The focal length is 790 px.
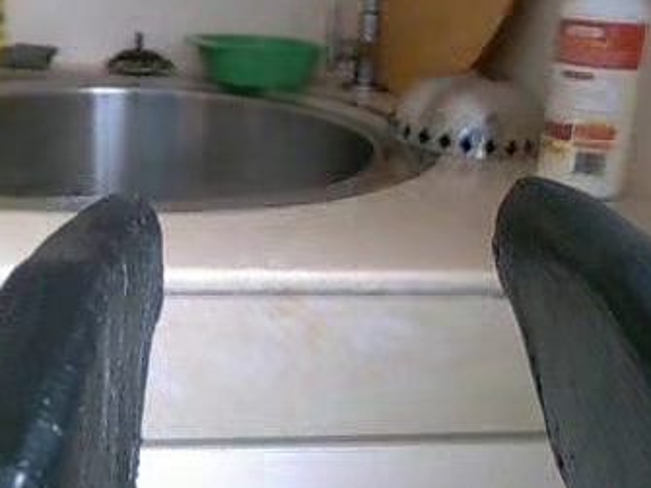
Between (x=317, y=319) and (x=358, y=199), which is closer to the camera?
(x=317, y=319)

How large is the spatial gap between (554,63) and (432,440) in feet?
0.791

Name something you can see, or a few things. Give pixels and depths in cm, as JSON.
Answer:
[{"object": "red label", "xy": [603, 43], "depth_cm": 45.3}]

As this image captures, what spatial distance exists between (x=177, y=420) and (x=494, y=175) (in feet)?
0.898

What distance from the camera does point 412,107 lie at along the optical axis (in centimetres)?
60.8

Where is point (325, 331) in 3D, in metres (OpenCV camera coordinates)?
(-0.001, 0.037, 0.345)

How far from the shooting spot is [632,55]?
454mm

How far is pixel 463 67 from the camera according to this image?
2.246 ft

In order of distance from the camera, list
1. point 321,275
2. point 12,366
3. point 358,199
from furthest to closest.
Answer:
point 358,199, point 321,275, point 12,366

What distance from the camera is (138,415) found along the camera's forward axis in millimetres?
87

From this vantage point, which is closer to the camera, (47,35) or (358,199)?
(358,199)

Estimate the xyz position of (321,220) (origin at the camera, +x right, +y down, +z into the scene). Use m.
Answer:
(-0.002, -0.012, 0.400)

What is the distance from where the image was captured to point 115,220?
88 millimetres

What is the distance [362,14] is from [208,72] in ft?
0.562

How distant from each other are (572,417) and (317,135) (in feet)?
2.067

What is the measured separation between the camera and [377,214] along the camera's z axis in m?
0.417

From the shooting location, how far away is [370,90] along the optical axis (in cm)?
81.4

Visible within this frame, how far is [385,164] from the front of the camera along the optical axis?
52.8 centimetres
